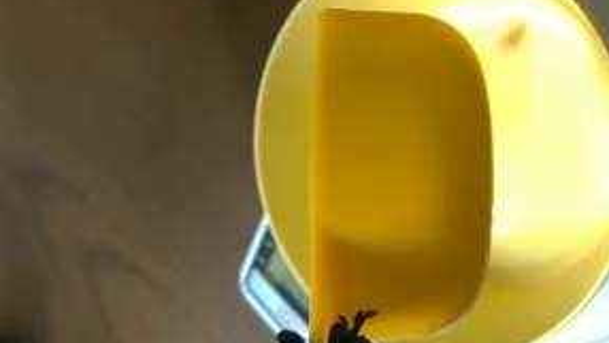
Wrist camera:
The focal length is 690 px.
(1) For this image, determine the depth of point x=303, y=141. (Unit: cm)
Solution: 23.5cm
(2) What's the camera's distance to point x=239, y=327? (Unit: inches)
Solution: 14.3in
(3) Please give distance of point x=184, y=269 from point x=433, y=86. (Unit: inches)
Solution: 11.5in
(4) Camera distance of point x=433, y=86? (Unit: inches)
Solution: 4.6in
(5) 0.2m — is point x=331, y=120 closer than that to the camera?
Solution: yep
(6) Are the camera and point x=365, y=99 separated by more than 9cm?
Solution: yep
